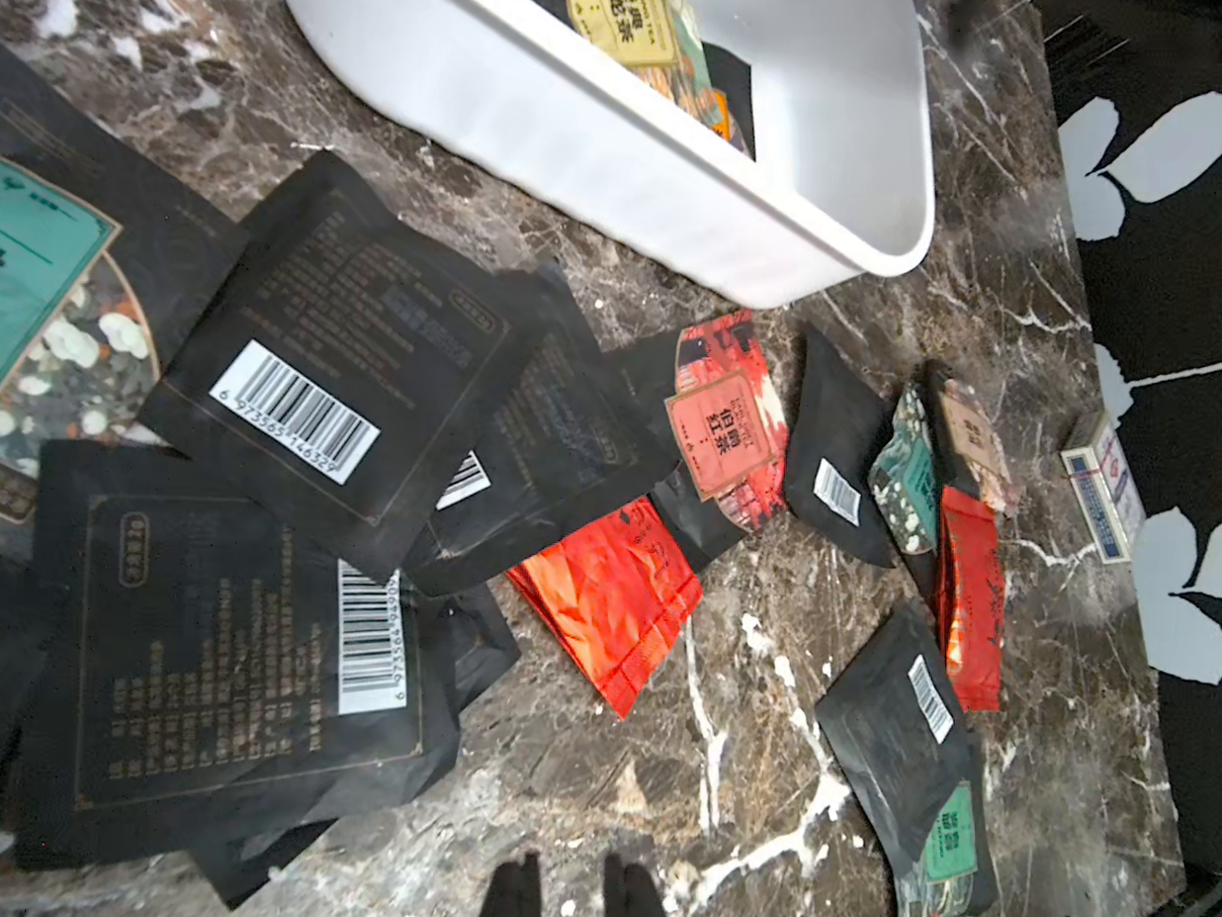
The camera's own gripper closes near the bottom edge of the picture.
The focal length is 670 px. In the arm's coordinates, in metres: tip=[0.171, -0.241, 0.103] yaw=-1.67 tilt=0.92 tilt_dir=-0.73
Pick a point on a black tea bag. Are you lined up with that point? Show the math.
Black tea bag: at (841, 428)
Spot straight below the gripper: (386, 812)
Gap right in the image: about 0.203 m
Gap up in the image: about 0.133 m
Image right, in the arm's axes = (cos(yaw), sin(yaw)) = (cos(-1.67), sin(-1.67)) = (-0.099, -0.995)
Image up, in the arm's axes = (-sin(yaw), cos(yaw)) = (0.995, -0.099)
Move = gap right * image right + gap up * image up = 0.203 * (-0.099, -0.995) + 0.133 * (0.995, -0.099) = (0.112, -0.215) m
Goal = tip + move = (0.171, -0.241) + (0.112, -0.215) = (0.283, -0.456) m
Distance to move = sqrt(0.112^2 + (-0.215)^2) = 0.242 m
Lined up (within 0.02 m)? 0.242 >= 0.02, so no
